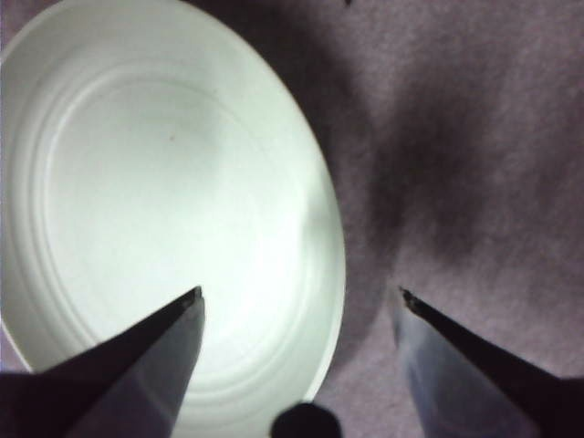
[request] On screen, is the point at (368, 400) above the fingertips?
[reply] no
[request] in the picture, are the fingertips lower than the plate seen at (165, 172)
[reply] yes
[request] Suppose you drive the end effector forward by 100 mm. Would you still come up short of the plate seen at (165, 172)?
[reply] no
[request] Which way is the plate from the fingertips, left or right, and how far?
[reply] left by 58 mm
